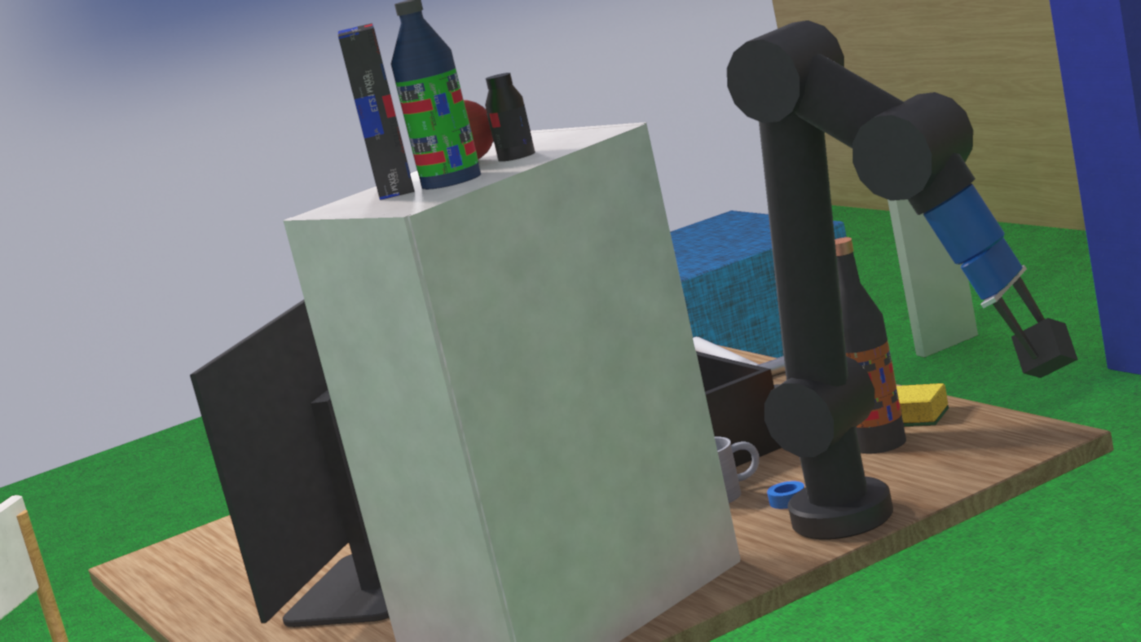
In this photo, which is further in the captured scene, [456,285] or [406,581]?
[406,581]

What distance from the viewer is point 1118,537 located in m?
4.227

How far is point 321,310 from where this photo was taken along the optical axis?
208.9 cm

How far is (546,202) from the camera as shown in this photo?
2066 mm

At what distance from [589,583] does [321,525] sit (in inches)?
17.59

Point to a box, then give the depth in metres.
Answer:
(376,111), 2.045 metres

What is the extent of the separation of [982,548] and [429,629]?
2.465 m

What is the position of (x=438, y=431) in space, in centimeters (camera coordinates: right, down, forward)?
(-14.5, 12.1, 201.1)

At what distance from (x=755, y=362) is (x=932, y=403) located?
54.3 cm

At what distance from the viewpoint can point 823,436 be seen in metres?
2.276

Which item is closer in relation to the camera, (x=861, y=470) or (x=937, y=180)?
(x=937, y=180)

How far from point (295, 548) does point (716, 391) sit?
25.62 inches

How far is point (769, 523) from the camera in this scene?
2413 mm

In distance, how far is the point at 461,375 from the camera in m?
1.985

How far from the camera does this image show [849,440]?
2.314m

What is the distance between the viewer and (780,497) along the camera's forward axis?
2447 millimetres

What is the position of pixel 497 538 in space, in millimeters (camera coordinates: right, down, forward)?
(-80, 240, 2026)

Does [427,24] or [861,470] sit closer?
[427,24]
